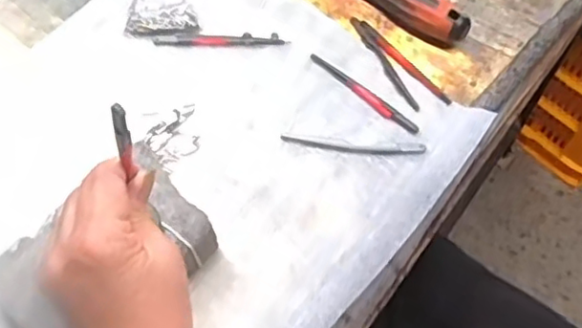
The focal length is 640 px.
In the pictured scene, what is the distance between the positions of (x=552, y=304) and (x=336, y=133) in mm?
669

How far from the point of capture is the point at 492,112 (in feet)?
1.534

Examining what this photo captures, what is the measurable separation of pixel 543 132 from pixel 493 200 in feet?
0.455

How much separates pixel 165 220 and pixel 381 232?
13.8cm

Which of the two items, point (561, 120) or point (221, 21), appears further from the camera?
point (561, 120)

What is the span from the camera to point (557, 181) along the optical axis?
3.601 ft

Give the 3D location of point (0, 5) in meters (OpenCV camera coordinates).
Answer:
(-0.242, -0.132, 0.526)

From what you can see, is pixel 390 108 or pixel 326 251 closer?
pixel 326 251

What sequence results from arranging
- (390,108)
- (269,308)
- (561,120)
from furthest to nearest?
(561,120) → (390,108) → (269,308)

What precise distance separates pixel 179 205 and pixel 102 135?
11.0 cm

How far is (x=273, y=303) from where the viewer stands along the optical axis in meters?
0.400

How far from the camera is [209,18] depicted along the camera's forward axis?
0.521m

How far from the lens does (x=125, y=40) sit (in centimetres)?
50.9

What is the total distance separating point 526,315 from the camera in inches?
19.41

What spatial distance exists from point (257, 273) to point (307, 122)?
0.124 m

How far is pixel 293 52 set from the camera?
0.509m

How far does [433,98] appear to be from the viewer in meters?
0.488

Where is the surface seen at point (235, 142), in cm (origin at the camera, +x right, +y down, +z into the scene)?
(-4.1, -1.6, 46.7)

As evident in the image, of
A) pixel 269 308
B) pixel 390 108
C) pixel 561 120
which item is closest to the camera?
pixel 269 308

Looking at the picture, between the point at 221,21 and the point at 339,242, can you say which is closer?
the point at 339,242

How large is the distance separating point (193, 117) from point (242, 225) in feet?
0.312

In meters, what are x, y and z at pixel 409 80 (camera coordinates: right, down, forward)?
(0.091, -0.064, 0.498)

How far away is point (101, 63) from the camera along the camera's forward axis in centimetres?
49.6
